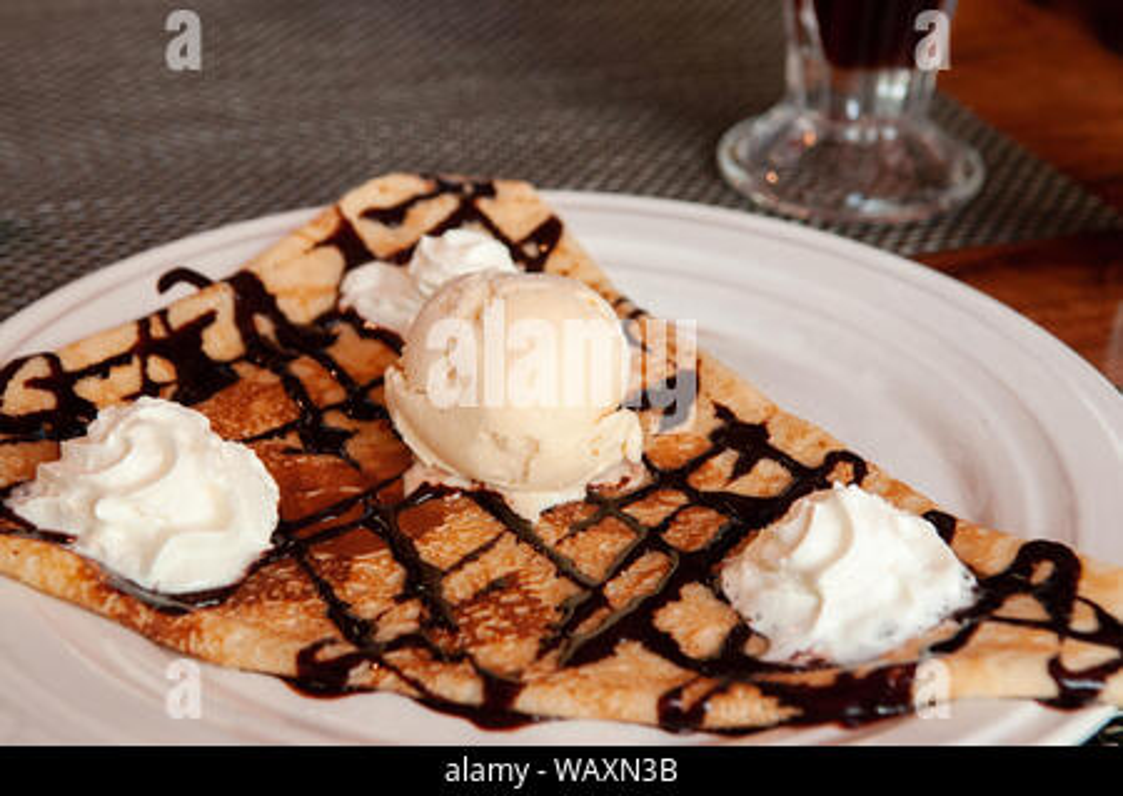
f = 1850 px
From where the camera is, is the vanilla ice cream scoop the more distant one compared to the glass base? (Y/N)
N
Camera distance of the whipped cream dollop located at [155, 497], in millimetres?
362
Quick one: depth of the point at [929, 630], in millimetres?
344
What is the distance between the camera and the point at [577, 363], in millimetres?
391
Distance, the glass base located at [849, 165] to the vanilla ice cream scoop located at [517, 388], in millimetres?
180
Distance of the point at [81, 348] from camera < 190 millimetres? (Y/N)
N
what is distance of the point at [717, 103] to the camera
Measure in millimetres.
578
